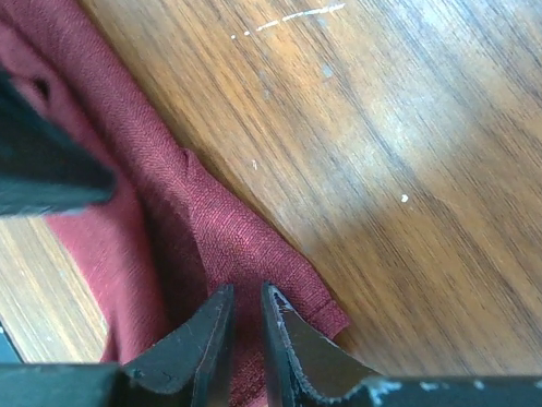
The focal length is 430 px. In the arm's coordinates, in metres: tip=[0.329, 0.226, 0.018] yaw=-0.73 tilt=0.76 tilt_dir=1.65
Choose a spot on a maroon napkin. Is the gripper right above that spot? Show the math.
Maroon napkin: at (175, 236)
Where the gripper would land: (250, 291)
Error right in the picture ≈ -0.035 m
Error up in the picture ≈ 0.013 m
Picture right, in the arm's axes = (cos(yaw), sin(yaw)) = (cos(-0.73), sin(-0.73)) = (0.745, -0.667)
Picture up, in the arm's axes = (-sin(yaw), cos(yaw)) = (0.667, 0.745)
Move = error right × picture right + error up × picture up = -0.035 × (0.745, -0.667) + 0.013 × (0.667, 0.745) = (-0.017, 0.033) m
Goal = tip + move = (0.329, 0.226) + (-0.017, 0.033) = (0.312, 0.259) m
Length of the move = √((-0.017)² + 0.033²) = 0.037 m
Lined up (within 0.02 m)? 0.037 ≥ 0.02, so no
